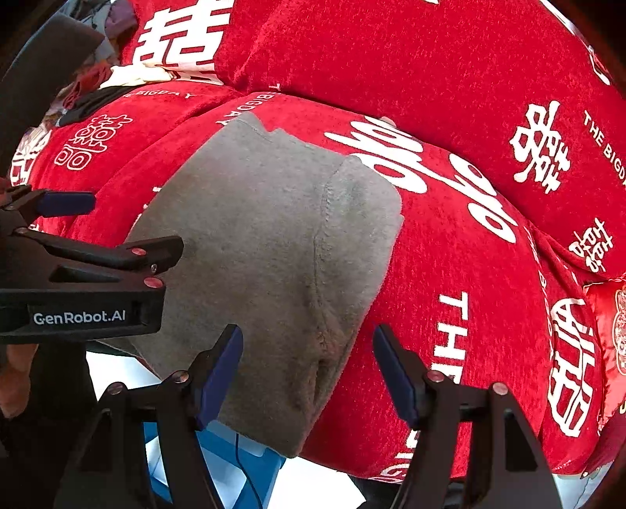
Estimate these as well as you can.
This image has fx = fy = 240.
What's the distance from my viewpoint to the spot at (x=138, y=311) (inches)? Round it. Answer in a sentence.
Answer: The spot at (x=138, y=311) lies at roughly 3 inches from the camera.
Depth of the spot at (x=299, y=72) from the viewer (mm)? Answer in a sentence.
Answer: The spot at (x=299, y=72) has a depth from the camera of 353 millimetres.
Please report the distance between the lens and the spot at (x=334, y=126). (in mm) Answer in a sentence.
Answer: The spot at (x=334, y=126) has a depth from the camera of 345 millimetres.
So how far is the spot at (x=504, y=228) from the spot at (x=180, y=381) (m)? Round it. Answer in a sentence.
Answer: The segment joining the spot at (x=504, y=228) and the spot at (x=180, y=381) has a length of 0.45 metres.
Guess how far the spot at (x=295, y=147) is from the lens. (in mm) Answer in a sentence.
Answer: Seen from the camera, the spot at (x=295, y=147) lies at a depth of 233 millimetres.
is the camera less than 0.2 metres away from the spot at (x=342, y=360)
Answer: Yes.
